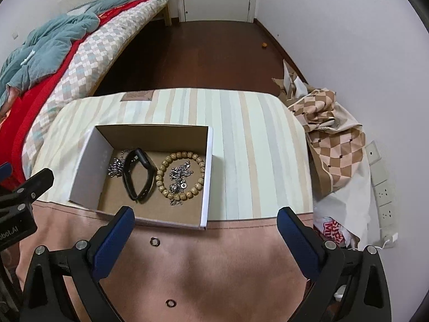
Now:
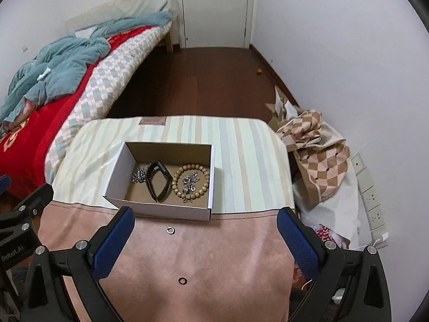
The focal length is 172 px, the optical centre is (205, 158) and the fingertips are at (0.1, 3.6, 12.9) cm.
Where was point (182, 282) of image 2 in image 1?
[171, 304]
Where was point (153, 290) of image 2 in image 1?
[137, 310]
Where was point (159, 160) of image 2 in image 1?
[139, 147]
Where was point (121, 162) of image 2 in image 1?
[91, 152]
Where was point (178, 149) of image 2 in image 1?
[165, 132]
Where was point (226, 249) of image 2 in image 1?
[225, 267]
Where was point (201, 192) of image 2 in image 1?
[195, 191]
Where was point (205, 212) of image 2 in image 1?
[197, 219]
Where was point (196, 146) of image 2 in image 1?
[188, 129]
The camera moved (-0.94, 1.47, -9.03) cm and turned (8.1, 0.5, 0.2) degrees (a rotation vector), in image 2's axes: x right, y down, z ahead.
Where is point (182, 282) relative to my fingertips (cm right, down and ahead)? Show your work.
Same point in image 1: (171, 304)
Lens distortion: too large to triangulate
Depth by eye ≈ 22.6 cm
Right of the camera ≈ -3.7 cm
Down from the camera ≈ 20.1 cm
From the fingertips = (right, down, depth) - fingertips = (-3.7, 20.1, 22.6) - (0.1, 3.6, 12.9) = (-3.8, 16.5, 9.7) cm
Between the fingers? no
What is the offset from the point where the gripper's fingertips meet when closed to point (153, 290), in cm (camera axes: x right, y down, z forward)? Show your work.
Same point in image 1: (137, 310)
Lens distortion: too large to triangulate
Depth by eye ≈ 21.5 cm
Right of the camera ≈ -8.6 cm
Down from the camera ≈ 21.8 cm
From the fingertips = (right, down, depth) - fingertips = (-8.6, 21.8, 21.5) - (0.1, 3.6, 12.9) = (-8.7, 18.2, 8.6) cm
Between the fingers? no
